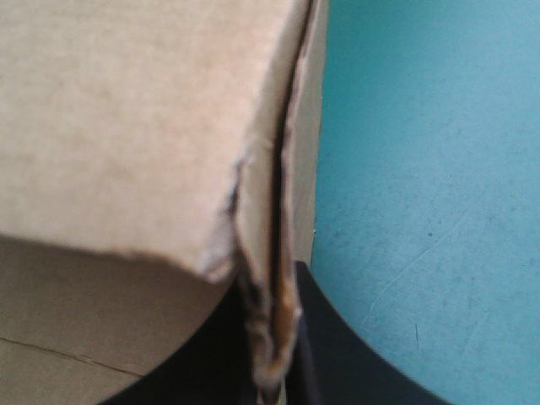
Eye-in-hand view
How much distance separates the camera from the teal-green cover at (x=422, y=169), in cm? Close to 25.9 cm.
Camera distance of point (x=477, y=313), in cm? The depth is 21.9 cm.
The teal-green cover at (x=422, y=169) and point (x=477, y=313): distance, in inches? approx 3.4 in
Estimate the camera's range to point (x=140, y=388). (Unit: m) Somewhere near 0.062 m.
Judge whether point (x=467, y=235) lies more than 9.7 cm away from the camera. Yes
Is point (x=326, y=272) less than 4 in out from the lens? No
